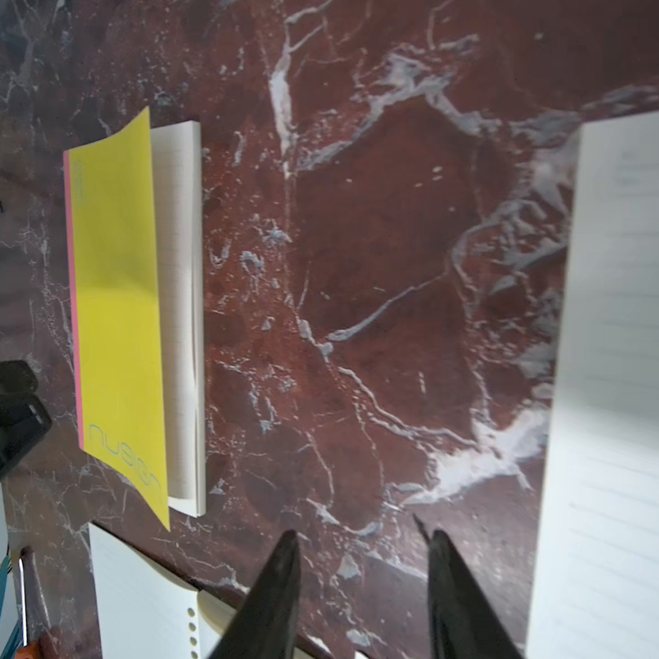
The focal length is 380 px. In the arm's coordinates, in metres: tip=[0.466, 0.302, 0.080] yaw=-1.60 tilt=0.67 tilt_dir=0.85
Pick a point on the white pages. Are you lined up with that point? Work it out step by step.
White pages: at (182, 292)
Spot straight below the gripper: (445, 466)
Offset right in the image ≈ -0.158 m
Offset up in the image ≈ 0.066 m
Image right, in the arm's axes = (cos(yaw), sin(yaw)) = (cos(-1.60), sin(-1.60)) = (-0.029, -1.000)
Image up, in the arm's axes = (-sin(yaw), cos(yaw)) = (1.000, -0.029)
Move = offset right · image right + offset up · image up = -0.158 · (-0.029, -1.000) + 0.066 · (1.000, -0.029) = (0.071, 0.156) m
Target = tip + move = (0.466, 0.302) + (0.071, 0.156) = (0.537, 0.458) m
Distance to move = √(0.071² + 0.156²) = 0.171 m
Lined up (within 0.02 m)? 0.171 ≥ 0.02, so no
